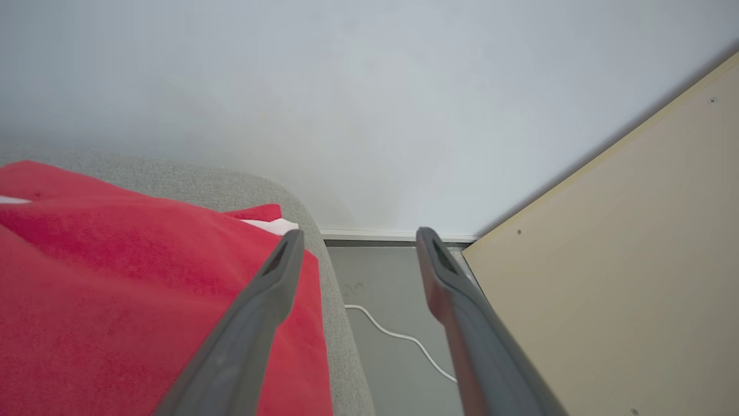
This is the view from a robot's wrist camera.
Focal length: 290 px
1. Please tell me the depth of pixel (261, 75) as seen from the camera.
Pixel (261, 75) sits about 32.5 centimetres away.
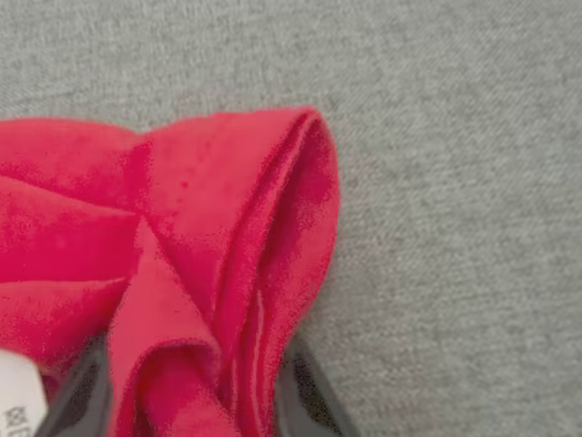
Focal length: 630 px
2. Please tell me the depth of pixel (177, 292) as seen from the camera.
Pixel (177, 292) sits about 9.7 centimetres away.
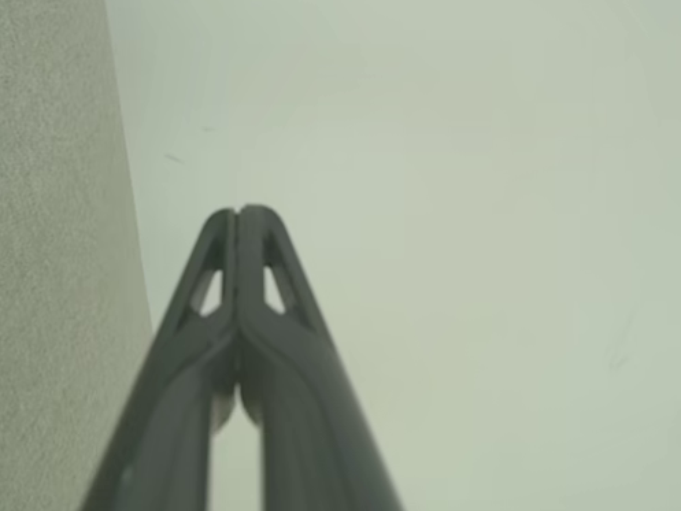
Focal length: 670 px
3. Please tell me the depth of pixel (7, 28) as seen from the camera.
Pixel (7, 28) sits about 26.8 centimetres away.
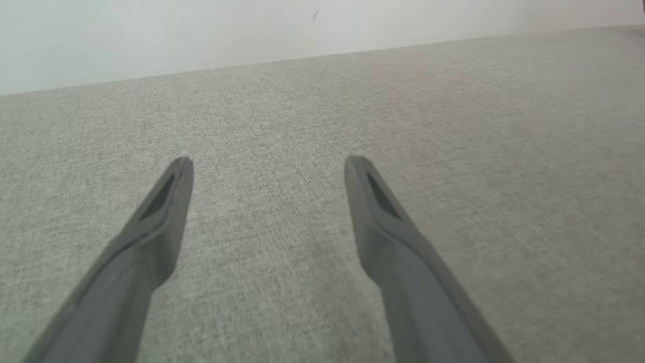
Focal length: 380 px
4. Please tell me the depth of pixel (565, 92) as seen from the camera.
Pixel (565, 92) sits about 23.6 centimetres away.
